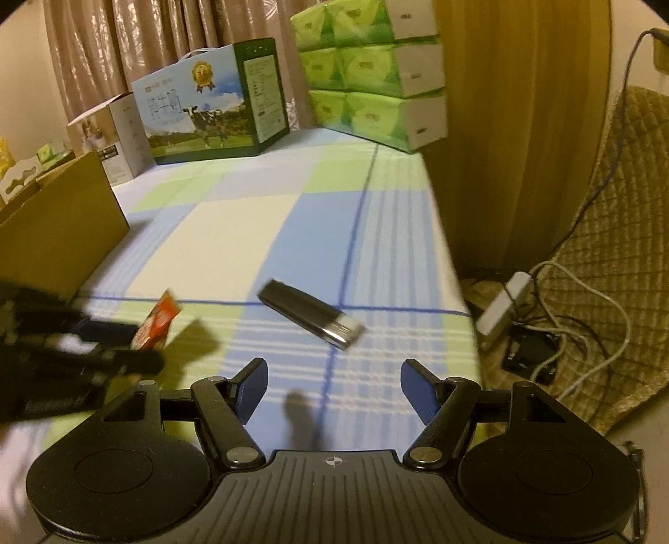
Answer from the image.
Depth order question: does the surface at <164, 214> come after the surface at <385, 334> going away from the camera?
Yes.
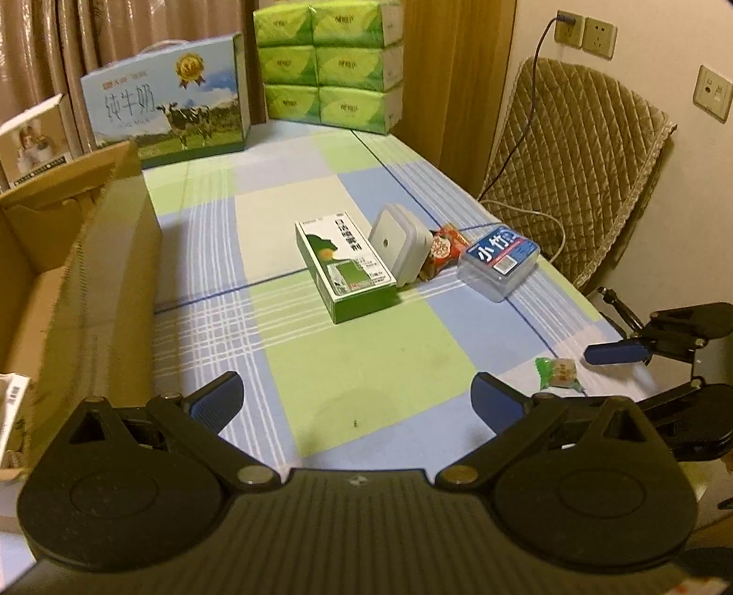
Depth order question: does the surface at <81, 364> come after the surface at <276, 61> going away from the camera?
No.
